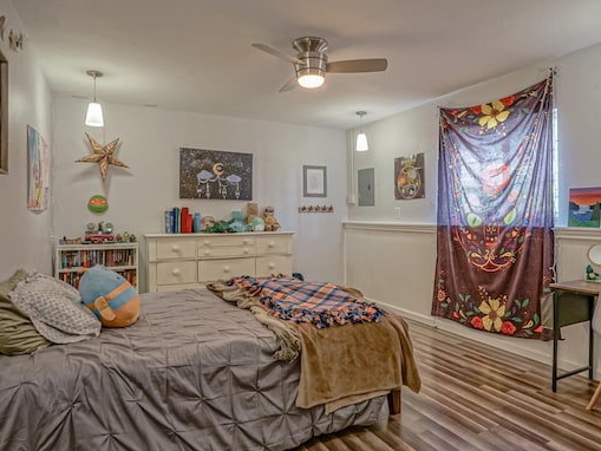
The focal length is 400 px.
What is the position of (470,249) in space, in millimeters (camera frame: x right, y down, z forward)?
(1650, 235, 3834)

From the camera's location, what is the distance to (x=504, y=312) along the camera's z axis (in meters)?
3.52

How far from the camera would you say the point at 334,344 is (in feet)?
7.35

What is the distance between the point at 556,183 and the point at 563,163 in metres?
0.17

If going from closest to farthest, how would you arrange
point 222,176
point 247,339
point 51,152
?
point 247,339 → point 51,152 → point 222,176

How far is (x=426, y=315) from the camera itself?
4490 millimetres

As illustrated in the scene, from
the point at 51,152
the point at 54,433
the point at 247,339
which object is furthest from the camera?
the point at 51,152

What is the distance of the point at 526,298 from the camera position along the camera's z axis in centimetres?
335

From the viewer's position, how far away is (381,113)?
4.93m

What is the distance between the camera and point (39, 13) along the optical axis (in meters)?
2.53

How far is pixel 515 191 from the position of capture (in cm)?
342

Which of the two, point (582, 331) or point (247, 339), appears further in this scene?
point (582, 331)

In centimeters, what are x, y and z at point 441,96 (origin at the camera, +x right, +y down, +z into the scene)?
(149, -136, 418)

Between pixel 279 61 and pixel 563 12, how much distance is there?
6.47ft

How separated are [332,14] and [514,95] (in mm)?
1947

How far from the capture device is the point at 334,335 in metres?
2.26

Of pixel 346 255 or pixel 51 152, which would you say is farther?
pixel 346 255

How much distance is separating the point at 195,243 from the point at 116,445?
2.81 meters

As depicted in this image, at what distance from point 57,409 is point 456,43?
3184mm

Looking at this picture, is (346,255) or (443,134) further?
(346,255)

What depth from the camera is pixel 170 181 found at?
4801mm

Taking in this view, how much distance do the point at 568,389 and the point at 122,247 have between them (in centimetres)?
411

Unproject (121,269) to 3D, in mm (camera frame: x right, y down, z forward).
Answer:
(-1836, 454, 4221)
